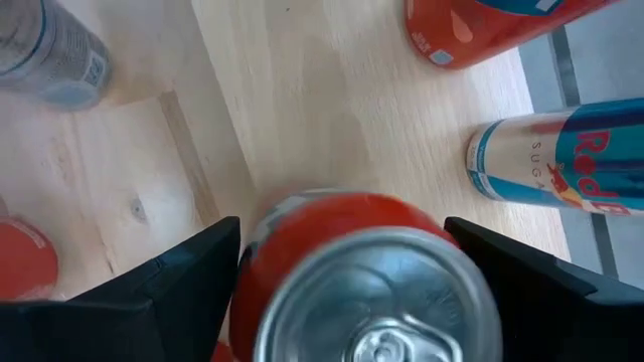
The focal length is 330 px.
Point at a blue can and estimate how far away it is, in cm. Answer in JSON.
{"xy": [557, 160], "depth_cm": 14.8}
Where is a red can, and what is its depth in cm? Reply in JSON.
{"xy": [363, 288], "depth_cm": 6.7}
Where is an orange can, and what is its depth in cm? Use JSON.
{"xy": [461, 30], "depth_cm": 16.0}
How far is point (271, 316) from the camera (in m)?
0.06
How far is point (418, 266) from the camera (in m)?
0.07
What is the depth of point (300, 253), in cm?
6.9
